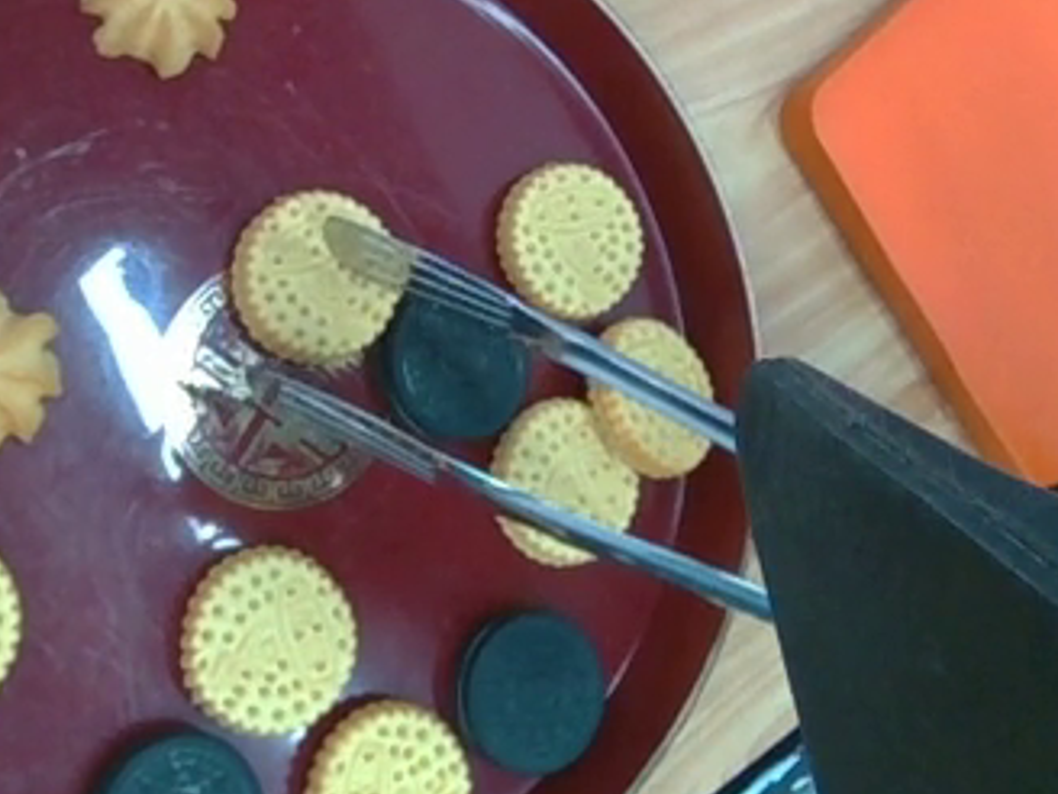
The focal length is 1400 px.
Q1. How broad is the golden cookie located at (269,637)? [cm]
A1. Just about 4.8 cm.

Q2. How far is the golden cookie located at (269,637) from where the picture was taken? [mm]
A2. The camera is 367 mm from the golden cookie located at (269,637).

